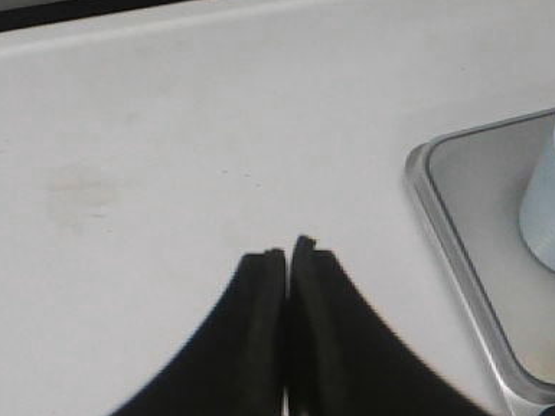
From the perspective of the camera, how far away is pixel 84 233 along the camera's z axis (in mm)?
402

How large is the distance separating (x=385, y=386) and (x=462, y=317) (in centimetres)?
32.4

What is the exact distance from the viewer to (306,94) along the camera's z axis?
0.448m

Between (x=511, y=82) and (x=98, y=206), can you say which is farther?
(x=511, y=82)

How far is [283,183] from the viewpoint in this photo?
1.381 feet

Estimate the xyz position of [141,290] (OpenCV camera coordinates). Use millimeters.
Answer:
(-73, 44, 390)

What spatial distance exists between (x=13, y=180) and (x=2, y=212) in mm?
21

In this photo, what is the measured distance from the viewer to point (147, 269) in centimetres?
39.5

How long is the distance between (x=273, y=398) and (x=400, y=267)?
1.053 feet

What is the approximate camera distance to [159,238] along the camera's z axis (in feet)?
1.322

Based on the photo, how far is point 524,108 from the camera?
17.62 inches

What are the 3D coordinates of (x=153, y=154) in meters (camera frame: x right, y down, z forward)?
(-0.075, -0.032, 0.426)

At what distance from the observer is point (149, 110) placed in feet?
1.442

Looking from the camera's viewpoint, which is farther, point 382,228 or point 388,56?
point 388,56

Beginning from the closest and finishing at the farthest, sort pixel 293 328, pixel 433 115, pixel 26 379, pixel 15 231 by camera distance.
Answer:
pixel 293 328 → pixel 26 379 → pixel 15 231 → pixel 433 115

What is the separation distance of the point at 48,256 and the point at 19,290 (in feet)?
0.073

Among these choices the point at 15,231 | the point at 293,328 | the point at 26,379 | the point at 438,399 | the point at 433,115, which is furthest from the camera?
the point at 433,115

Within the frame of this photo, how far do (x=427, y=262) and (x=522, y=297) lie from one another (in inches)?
2.33

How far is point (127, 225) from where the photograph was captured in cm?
40.6

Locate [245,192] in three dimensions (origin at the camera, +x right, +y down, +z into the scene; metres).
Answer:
(-0.019, -0.009, 0.417)

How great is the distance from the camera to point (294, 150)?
1.413 ft

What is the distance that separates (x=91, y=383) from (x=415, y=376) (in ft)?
1.032

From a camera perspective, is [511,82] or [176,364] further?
[511,82]
